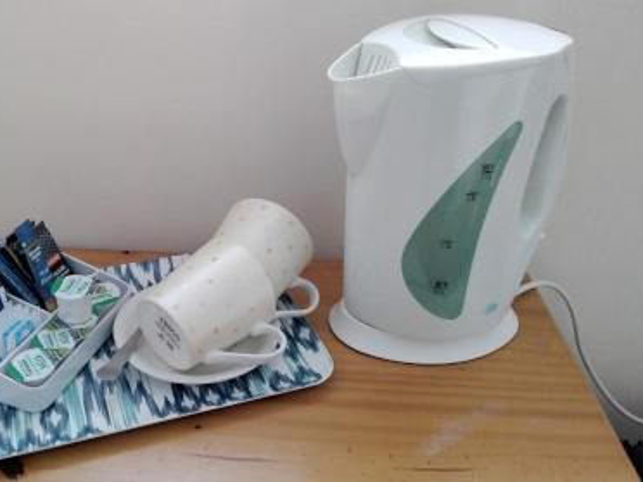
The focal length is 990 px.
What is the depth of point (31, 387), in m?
0.686
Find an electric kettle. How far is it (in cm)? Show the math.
Pixel: (446, 178)
Edges: (412, 361), (474, 16)
Size in the image = √((474 − 412)² + (361 − 16)²) = 351 px
Real size ≈ 24.6 cm
Depth = focal length × real size / size in the image = 990 × 24.6 / 351 = 69.4 cm
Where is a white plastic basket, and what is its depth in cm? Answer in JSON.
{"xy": [12, 387], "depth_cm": 68.3}
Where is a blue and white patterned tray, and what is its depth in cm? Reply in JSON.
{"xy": [106, 401], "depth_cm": 70.5}
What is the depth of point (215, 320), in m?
0.693
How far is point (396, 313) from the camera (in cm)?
74.4
